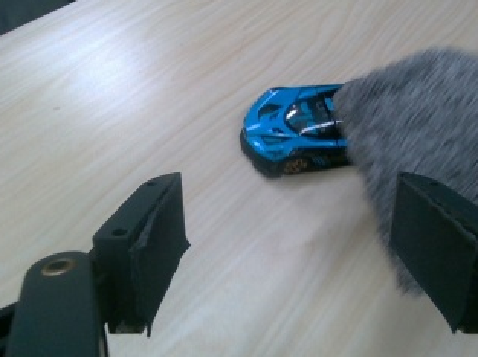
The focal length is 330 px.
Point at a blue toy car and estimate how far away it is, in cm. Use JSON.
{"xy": [292, 139], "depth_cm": 23.3}
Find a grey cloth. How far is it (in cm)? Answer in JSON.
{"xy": [463, 119], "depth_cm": 15.9}
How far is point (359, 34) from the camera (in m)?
0.335
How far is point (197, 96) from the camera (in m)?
0.284
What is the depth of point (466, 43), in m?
0.331
